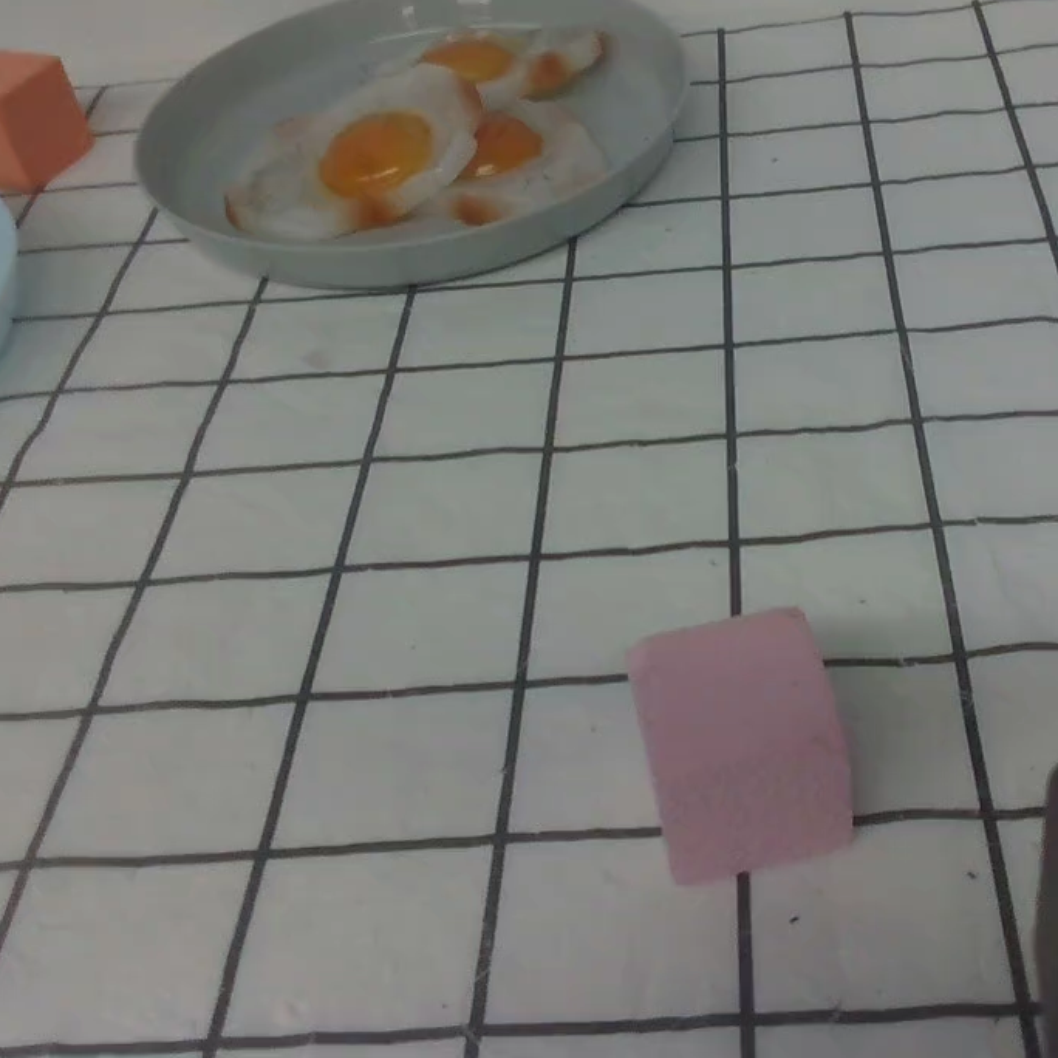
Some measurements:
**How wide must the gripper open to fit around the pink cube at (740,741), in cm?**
approx. 3.5 centimetres

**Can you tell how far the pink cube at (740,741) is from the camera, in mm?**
approx. 245 millimetres

